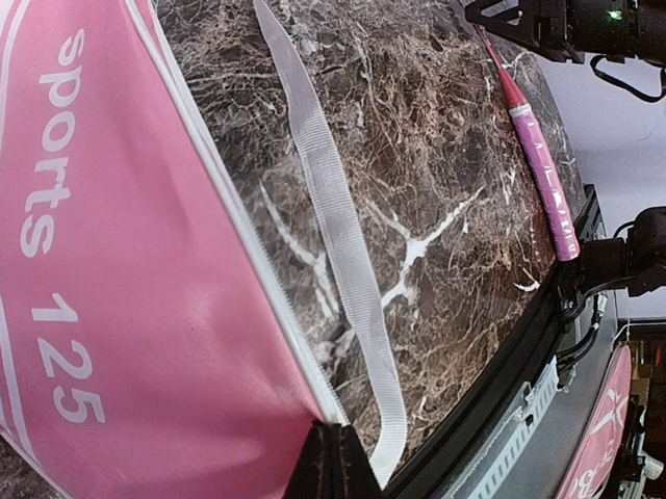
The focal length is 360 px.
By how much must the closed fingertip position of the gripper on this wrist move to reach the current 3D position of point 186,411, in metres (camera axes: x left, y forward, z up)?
(0.051, 0.019, -0.003)

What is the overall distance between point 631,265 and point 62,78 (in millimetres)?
481

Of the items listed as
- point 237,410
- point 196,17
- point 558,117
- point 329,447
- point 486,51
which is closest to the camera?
point 329,447

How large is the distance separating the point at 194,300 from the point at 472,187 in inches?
8.35

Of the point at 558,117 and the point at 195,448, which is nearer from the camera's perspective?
the point at 195,448

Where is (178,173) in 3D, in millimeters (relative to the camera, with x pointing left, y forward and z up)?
(56, 126, 30)

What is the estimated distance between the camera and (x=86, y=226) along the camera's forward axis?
0.114 metres

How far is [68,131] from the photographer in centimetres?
11.2

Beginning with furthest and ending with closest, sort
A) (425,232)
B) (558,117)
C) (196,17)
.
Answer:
(558,117)
(425,232)
(196,17)

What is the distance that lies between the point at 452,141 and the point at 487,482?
0.908 feet

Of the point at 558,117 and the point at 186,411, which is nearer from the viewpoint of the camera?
the point at 186,411

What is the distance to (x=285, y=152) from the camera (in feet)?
0.538

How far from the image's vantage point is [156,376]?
112mm

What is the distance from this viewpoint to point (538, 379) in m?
0.291

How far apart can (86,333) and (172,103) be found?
95 millimetres

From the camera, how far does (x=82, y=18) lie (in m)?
0.111

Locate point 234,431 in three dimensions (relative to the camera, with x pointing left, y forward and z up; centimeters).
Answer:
(3.0, 10.8, -6.1)

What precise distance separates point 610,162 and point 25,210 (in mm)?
684

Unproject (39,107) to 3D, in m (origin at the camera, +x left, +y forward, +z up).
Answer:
(0.116, 0.105, 0.058)

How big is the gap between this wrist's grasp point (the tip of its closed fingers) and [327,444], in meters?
0.014

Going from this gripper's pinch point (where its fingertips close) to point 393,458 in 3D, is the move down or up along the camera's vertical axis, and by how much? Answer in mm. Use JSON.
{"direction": "down", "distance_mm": 61}

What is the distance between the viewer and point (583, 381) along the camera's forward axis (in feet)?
1.236

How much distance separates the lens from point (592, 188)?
474mm

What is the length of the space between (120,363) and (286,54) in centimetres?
16.4

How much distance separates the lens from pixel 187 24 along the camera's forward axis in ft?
0.460

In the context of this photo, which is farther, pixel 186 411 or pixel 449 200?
pixel 449 200

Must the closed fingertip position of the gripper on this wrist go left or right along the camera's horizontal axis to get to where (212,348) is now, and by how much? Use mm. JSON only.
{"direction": "left", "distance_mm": 41}
